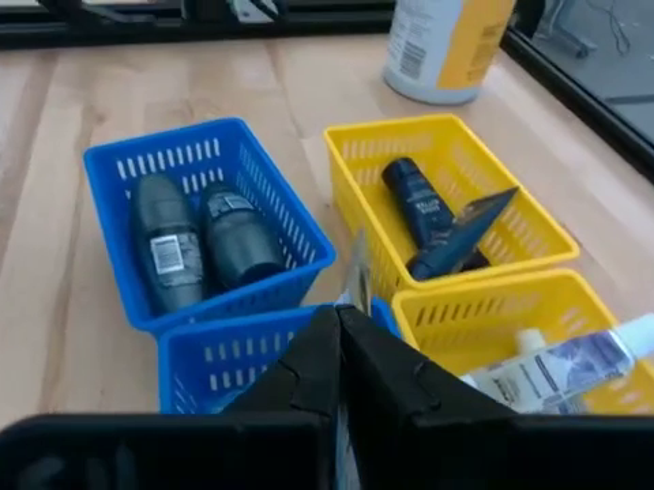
distance camera to point <534, 247> (inches)	11.4
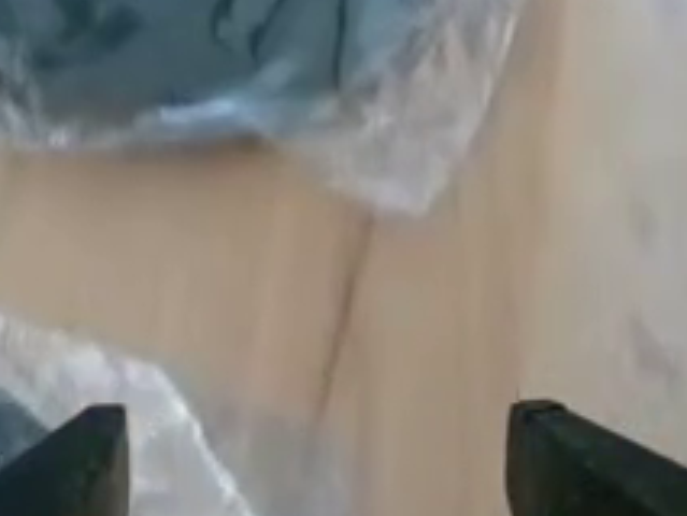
distance camera to point <546, 124> (inches)	6.8
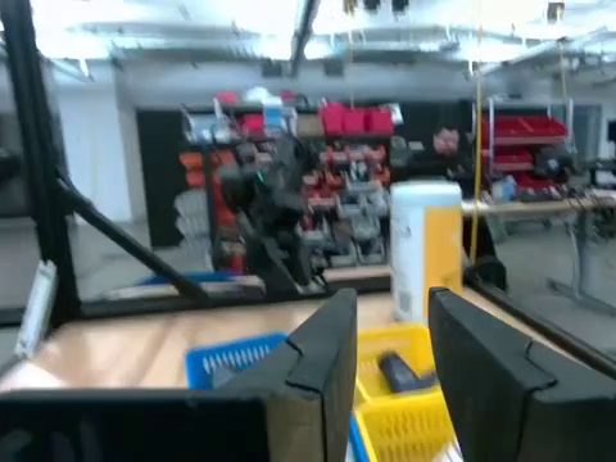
distance camera to point <357, 168> (inches)	90.8
